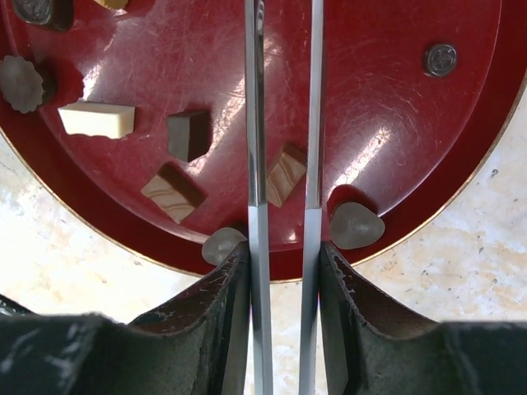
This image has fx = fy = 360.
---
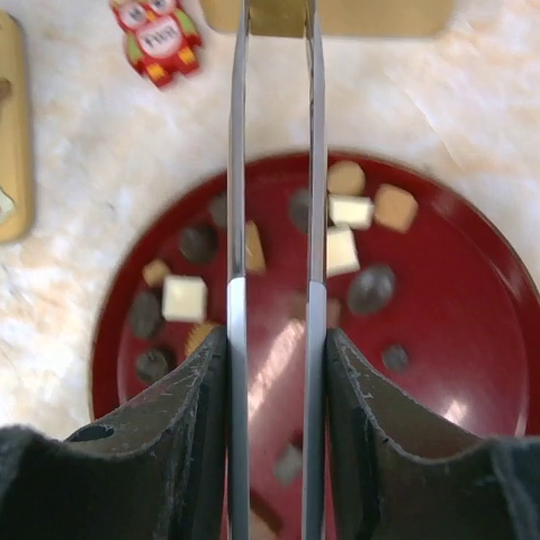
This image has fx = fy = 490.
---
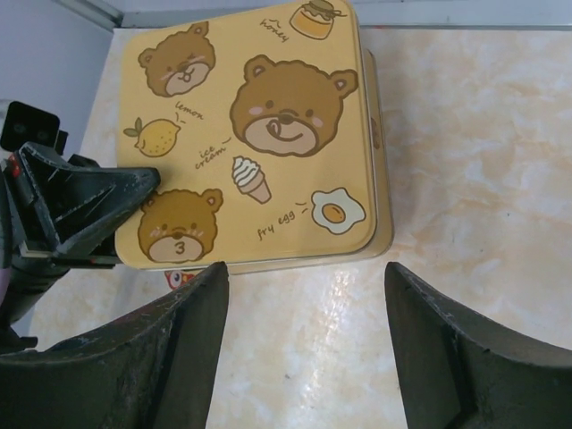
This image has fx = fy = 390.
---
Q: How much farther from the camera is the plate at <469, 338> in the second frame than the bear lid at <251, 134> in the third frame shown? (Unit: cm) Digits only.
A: 7.1
